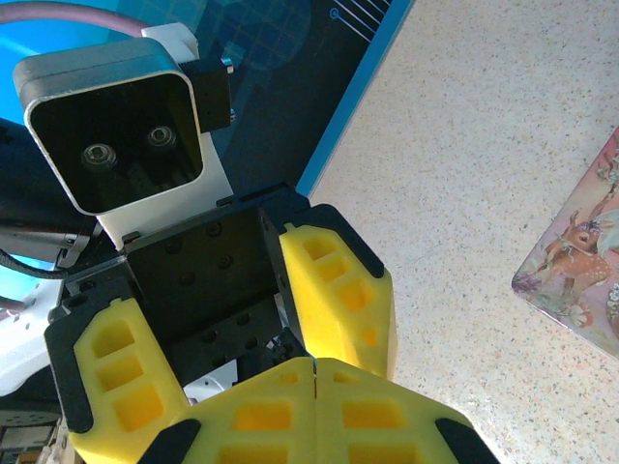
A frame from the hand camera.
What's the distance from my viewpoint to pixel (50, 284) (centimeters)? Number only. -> 29.1
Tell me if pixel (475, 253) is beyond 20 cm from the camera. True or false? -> True
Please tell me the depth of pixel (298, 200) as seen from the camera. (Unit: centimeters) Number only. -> 15.1
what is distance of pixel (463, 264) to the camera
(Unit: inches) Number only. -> 18.3
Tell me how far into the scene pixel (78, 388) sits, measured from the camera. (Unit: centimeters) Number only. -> 9.8
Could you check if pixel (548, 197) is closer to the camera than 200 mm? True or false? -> False
